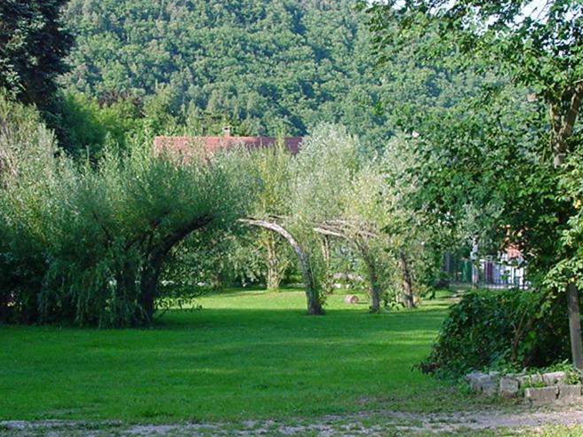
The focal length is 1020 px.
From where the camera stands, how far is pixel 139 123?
77166mm

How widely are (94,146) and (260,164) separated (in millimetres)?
8376

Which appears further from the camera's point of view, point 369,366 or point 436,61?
point 369,366

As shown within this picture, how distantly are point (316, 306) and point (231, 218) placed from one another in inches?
264

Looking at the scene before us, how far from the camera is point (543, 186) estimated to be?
1294 centimetres

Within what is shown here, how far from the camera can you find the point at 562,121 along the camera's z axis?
13475 millimetres

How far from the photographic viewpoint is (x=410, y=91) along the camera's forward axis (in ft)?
129

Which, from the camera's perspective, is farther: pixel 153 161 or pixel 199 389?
pixel 153 161

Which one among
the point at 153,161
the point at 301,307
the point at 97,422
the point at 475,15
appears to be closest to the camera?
the point at 97,422

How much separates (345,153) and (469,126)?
3715 cm

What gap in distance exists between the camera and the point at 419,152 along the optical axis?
1411 centimetres

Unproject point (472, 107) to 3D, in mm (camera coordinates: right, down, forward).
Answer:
(2452, -1502, 13872)

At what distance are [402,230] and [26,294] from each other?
54.6 ft

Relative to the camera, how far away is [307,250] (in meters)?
38.4

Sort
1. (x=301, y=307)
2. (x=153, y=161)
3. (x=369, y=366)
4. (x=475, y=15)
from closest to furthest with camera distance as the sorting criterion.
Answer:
(x=475, y=15)
(x=369, y=366)
(x=153, y=161)
(x=301, y=307)

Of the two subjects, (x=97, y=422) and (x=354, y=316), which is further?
(x=354, y=316)

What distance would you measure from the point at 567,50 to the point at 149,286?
18.2 metres

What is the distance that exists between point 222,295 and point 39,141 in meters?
16.8

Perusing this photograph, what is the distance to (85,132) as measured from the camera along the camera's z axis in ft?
174

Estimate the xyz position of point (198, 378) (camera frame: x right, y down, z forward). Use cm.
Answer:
(-148, 255, 1611)

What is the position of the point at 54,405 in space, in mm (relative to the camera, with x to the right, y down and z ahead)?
(-2924, 2310, 12452)

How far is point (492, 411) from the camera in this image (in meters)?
11.6

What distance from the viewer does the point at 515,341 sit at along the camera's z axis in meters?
14.1
